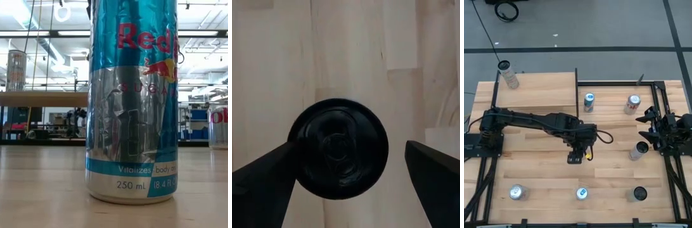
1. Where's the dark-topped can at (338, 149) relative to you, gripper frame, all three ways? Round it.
left: 1 cm; up: 0 cm; back: 0 cm
